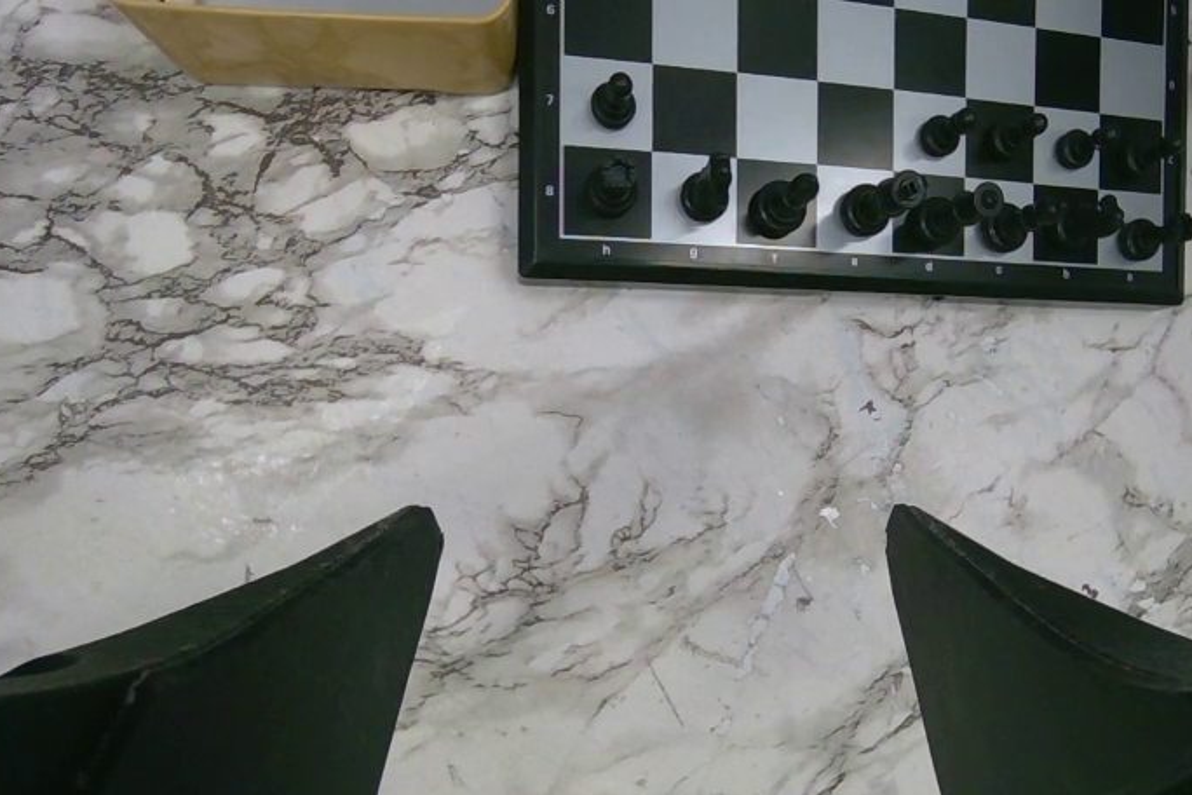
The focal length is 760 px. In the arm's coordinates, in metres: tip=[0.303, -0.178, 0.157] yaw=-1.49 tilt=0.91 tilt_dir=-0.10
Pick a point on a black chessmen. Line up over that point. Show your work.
Black chessmen: at (779, 201)
Spot straight below the gripper: (593, 486)
Offset right in the picture ≈ 0.066 m
Offset up in the picture ≈ 0.104 m
Picture right, in the arm's axes = (cos(yaw), sin(yaw)) = (cos(-1.49), sin(-1.49)) = (0.081, -0.997)
Picture up, in the arm's axes = (-sin(yaw), cos(yaw)) = (0.997, 0.081)
Move = offset right * picture right + offset up * picture up = 0.066 * (0.081, -0.997) + 0.104 * (0.997, 0.081) = (0.109, -0.057) m
New position = tip + move = (0.303, -0.178) + (0.109, -0.057) = (0.412, -0.235) m
Distance to move = sqrt(0.109^2 + (-0.057)^2) = 0.123 m
Lined up to begin with (within 0.02 m)? 0.123 >= 0.02, so no
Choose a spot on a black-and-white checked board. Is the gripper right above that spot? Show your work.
Black-and-white checked board: at (800, 86)
Spot straight below the gripper: (593, 486)
Offset right in the picture ≈ 0.076 m
Offset up in the picture ≈ 0.149 m
Picture right, in the arm's axes = (cos(yaw), sin(yaw)) = (cos(-1.49), sin(-1.49)) = (0.081, -0.997)
Picture up, in the arm's axes = (-sin(yaw), cos(yaw)) = (0.997, 0.081)
Move = offset right * picture right + offset up * picture up = 0.076 * (0.081, -0.997) + 0.149 * (0.997, 0.081) = (0.155, -0.064) m
New position = tip + move = (0.303, -0.178) + (0.155, -0.064) = (0.458, -0.242) m
Distance to move = sqrt(0.155^2 + (-0.064)^2) = 0.168 m
Lined up (within 0.02 m)? 0.168 >= 0.02, so no
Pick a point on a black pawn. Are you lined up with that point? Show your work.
Black pawn: at (616, 105)
Spot straight below the gripper: (593, 486)
Offset right in the picture ≈ 0.006 m
Offset up in the picture ≈ 0.132 m
Picture right, in the arm's axes = (cos(yaw), sin(yaw)) = (cos(-1.49), sin(-1.49)) = (0.081, -0.997)
Picture up, in the arm's axes = (-sin(yaw), cos(yaw)) = (0.997, 0.081)
Move = offset right * picture right + offset up * picture up = 0.006 * (0.081, -0.997) + 0.132 * (0.997, 0.081) = (0.132, 0.005) m
New position = tip + move = (0.303, -0.178) + (0.132, 0.005) = (0.435, -0.173) m
Distance to move = sqrt(0.132^2 + 0.005^2) = 0.132 m
Lined up (within 0.02 m)? 0.132 >= 0.02, so no
